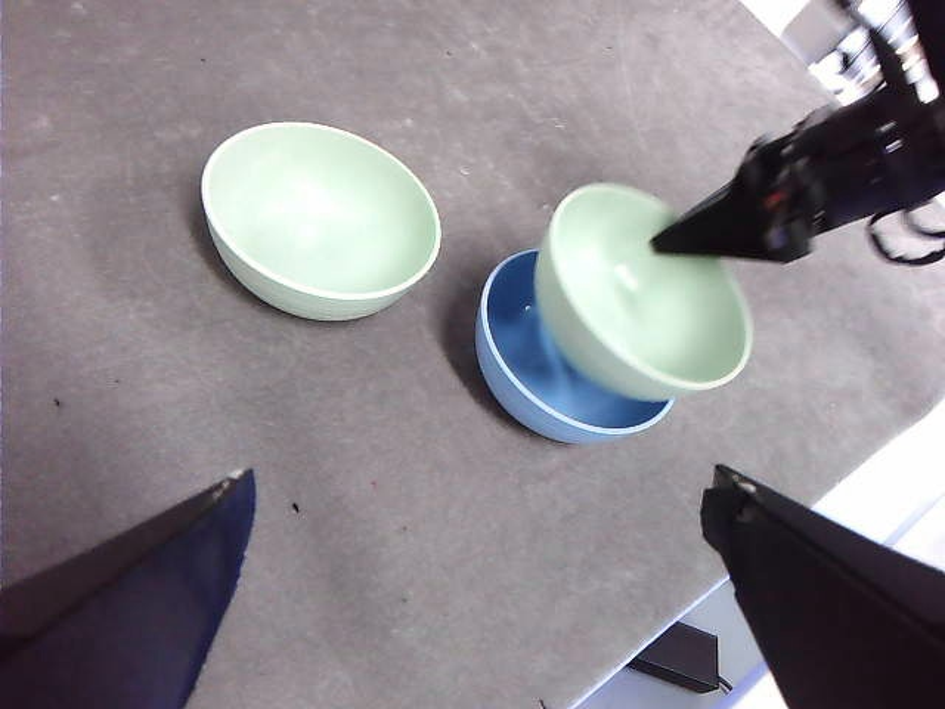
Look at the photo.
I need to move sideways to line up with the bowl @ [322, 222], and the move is 11 cm to the left.
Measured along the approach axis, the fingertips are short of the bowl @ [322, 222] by 33 cm.
